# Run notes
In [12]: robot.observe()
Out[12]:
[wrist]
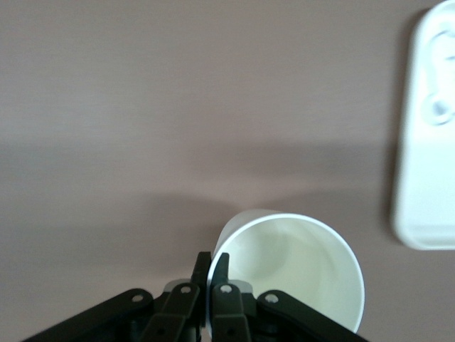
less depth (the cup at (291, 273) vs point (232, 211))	cup at (291, 273)
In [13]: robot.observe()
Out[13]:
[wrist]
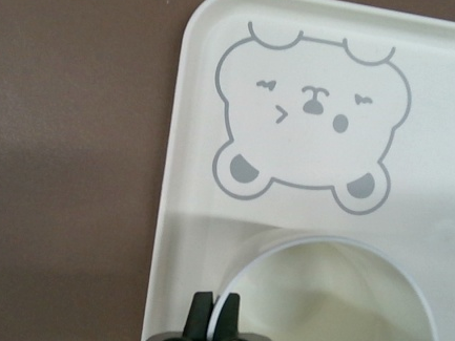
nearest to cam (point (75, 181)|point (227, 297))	point (227, 297)
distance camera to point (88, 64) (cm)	20.7
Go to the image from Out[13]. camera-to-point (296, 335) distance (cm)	20.3
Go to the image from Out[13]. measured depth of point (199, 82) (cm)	20.6
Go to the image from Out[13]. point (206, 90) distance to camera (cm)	20.6
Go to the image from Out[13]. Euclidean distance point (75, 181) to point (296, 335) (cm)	13.6
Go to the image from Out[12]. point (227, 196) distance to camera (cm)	24.7
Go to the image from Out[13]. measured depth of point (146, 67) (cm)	20.9
